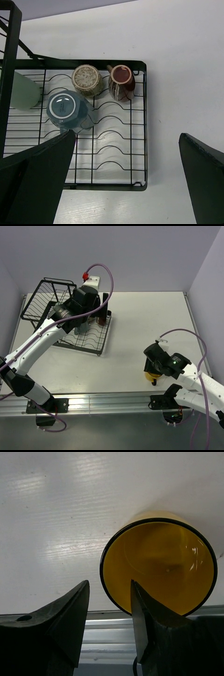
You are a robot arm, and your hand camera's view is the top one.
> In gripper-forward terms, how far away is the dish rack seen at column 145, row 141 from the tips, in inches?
Approximately 6.2 in.
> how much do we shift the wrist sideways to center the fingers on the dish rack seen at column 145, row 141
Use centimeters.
My estimate is 3.2 cm right.
